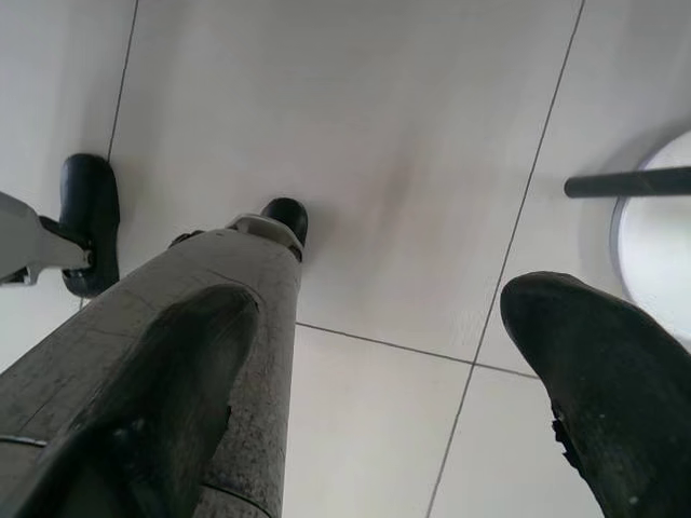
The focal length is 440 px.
* **point (442,269) depth value (centimeters):** 59
* **closer to viewer point (186,435) vs point (594,199):** point (186,435)
* **estimated depth of point (117,244) (centimeters):** 58
